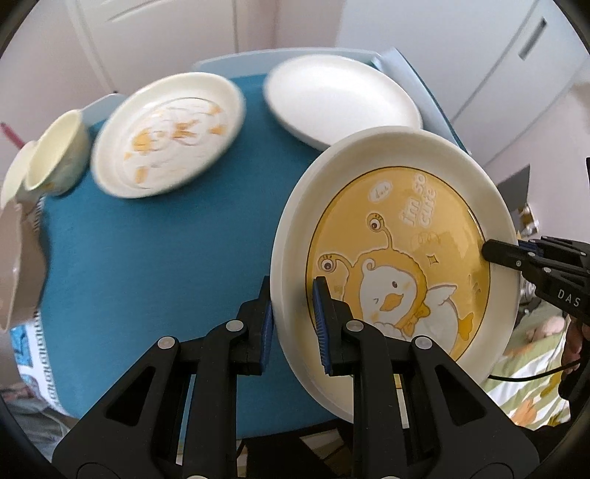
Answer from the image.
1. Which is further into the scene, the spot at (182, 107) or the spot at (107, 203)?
the spot at (182, 107)
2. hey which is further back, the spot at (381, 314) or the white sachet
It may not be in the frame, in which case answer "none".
none
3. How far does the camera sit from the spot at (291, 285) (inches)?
about 4.1 inches
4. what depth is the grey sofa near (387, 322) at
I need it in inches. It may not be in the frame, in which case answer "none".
none
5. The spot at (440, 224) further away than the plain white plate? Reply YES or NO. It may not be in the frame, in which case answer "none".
NO
